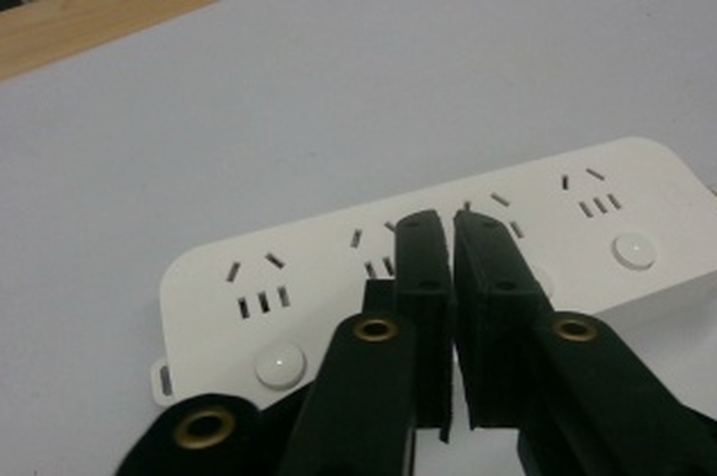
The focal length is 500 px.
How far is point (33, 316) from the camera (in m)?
0.184
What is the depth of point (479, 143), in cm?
24.9
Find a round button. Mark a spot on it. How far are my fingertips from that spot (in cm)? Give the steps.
Where the fingertips would meet: pixel (455, 303), depth ≈ 11.2 cm
Round button: pixel (280, 365), depth ≈ 14.5 cm
Forward = object depth − fingertip depth = 14.5 − 11.2 = 3.3 cm
Right of the fingertips ≈ -4.8 cm
Down from the fingertips ≈ 2.0 cm
Distance = √(forward² + right² + down²) = √(3.3² + (-4.8)² + 2.0²) = 6.2 cm
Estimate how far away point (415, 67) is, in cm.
28.1
